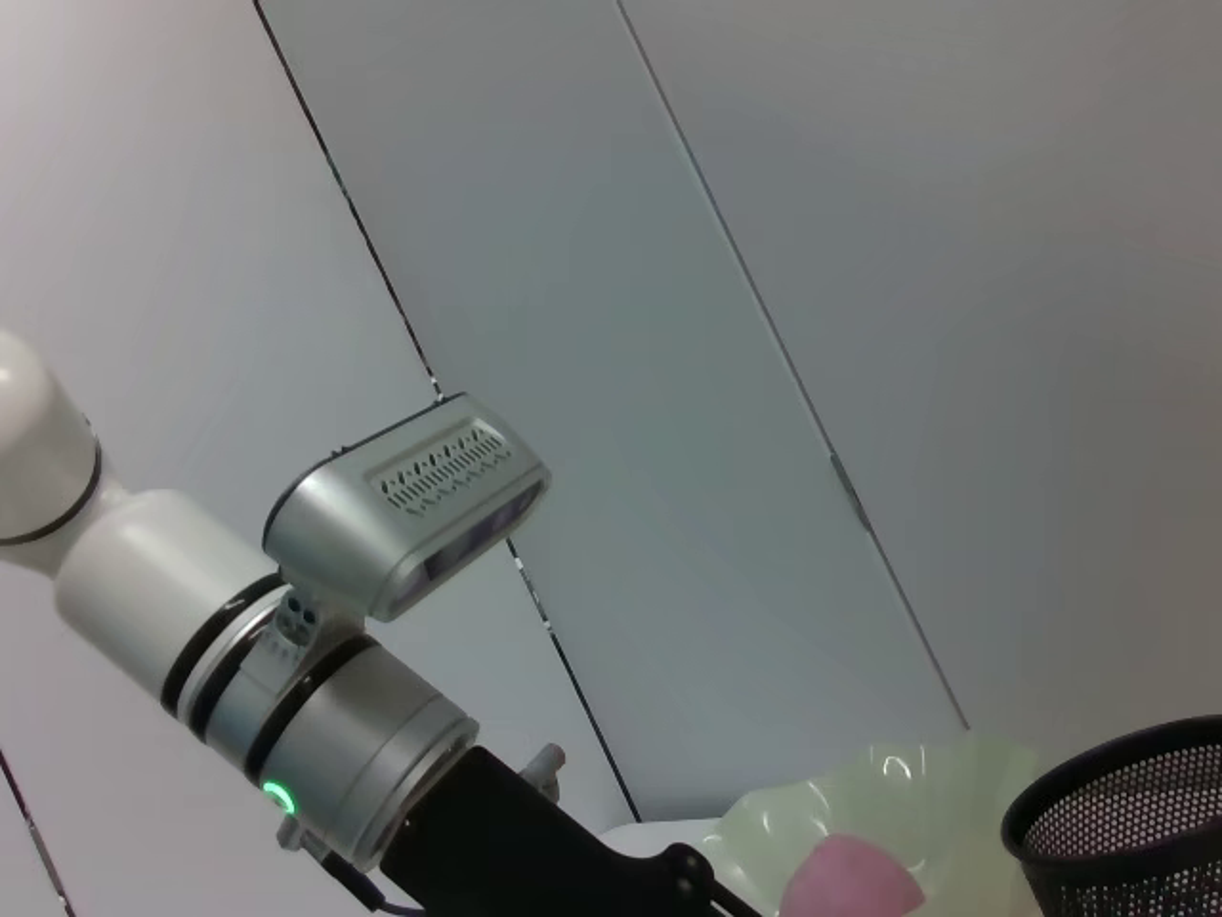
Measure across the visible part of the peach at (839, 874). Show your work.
True size: about 5.2 cm
Endpoints: (793, 874), (911, 874)
Size in pixels = 911 - 793 = 118 px
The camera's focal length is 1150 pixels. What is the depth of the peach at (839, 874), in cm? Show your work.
Depth = focal length * true size / size in pixels = 1150 * 5.2 / 118 = 50.7 cm
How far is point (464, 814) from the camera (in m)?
0.377
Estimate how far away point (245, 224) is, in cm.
93.7
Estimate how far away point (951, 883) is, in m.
0.470
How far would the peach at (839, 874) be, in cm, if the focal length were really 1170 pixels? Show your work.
Depth = focal length * true size / size in pixels = 1170 * 5.2 / 118 = 51.6 cm
